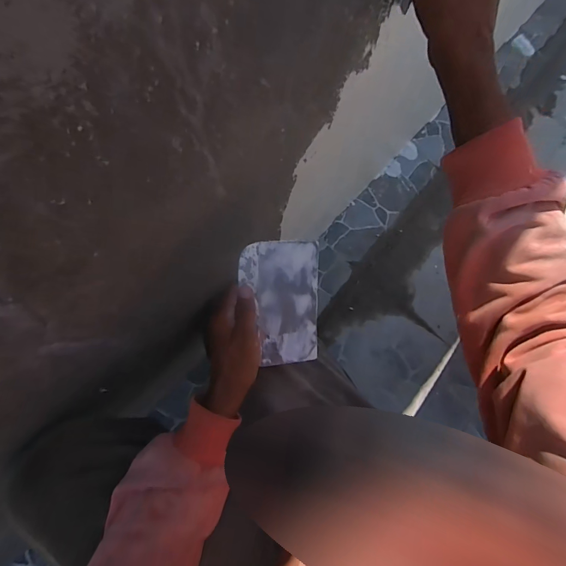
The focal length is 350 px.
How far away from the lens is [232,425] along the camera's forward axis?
38.0 cm

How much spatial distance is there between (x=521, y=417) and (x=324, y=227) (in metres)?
0.671

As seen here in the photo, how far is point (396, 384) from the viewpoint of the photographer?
0.787m

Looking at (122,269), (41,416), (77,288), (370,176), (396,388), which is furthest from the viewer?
(370,176)

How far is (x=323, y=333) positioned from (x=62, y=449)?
1.811ft

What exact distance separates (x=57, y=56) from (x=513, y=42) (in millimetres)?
1340

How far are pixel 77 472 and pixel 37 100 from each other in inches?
14.26

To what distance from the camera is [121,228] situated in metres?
0.274

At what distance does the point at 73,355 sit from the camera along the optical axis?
33.9 cm

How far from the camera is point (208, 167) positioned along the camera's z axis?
30.9 centimetres

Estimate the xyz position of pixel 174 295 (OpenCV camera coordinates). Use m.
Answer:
(-0.138, 0.016, 0.442)

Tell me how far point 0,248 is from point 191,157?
145 millimetres

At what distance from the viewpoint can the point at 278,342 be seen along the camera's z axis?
0.406 m

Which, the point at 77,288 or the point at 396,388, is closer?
the point at 77,288

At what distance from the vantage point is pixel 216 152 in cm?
30.5

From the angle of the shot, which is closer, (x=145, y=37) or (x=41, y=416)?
(x=145, y=37)

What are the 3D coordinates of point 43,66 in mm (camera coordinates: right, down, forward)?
(-109, -99, 158)

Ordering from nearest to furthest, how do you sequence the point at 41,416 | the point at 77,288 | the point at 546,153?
the point at 77,288
the point at 41,416
the point at 546,153

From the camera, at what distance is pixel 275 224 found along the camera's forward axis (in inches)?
21.67

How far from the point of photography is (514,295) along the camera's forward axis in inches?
11.29

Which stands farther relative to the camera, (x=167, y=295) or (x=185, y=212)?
(x=167, y=295)

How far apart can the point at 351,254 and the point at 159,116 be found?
26.92 inches

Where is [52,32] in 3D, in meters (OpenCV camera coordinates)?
(-0.101, -0.110, 0.153)
